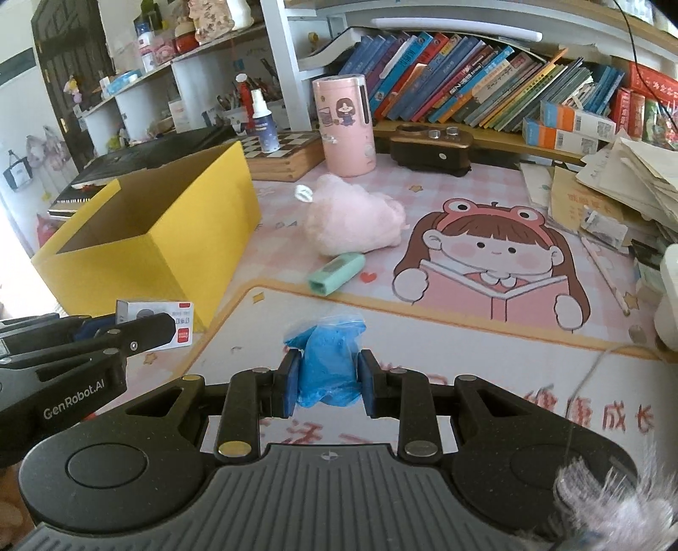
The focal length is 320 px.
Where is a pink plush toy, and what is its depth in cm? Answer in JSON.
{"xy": [347, 218], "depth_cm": 29.7}
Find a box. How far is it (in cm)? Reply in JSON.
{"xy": [168, 232], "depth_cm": 23.6}
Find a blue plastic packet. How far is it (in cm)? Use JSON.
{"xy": [328, 375], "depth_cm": 12.2}
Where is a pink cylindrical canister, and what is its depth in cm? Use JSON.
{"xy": [342, 102], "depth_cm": 41.1}
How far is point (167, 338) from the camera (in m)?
0.176
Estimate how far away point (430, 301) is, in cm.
27.5
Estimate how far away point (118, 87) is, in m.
0.823
